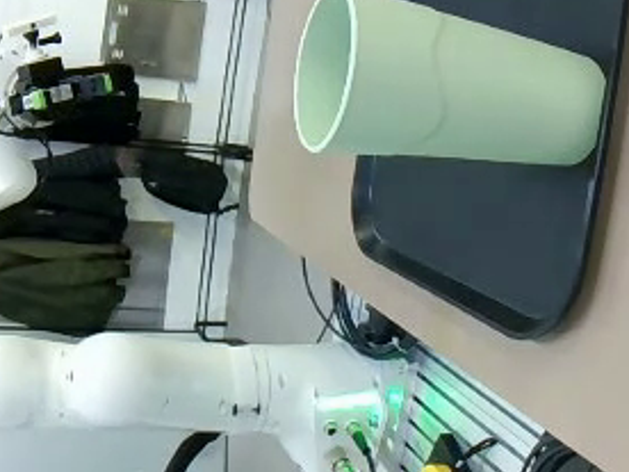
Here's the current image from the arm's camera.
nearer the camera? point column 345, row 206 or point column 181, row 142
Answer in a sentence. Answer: In the depth comparison of point column 345, row 206 and point column 181, row 142, the closer one is point column 345, row 206.
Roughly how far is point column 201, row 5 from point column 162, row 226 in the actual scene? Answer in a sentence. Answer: The Euclidean distance from point column 201, row 5 to point column 162, row 226 measures 1185 mm.
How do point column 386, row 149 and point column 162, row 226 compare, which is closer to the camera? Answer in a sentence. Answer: From the camera's viewpoint, the closer of point column 386, row 149 and point column 162, row 226 is point column 386, row 149.
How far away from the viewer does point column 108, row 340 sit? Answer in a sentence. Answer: The camera is separated from point column 108, row 340 by 906 mm.
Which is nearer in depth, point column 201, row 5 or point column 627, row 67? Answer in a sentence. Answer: Measured from the camera, the closer of point column 201, row 5 and point column 627, row 67 is point column 627, row 67.
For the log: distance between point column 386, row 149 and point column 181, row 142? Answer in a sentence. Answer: The real-world distance between point column 386, row 149 and point column 181, row 142 is approximately 3984 mm.
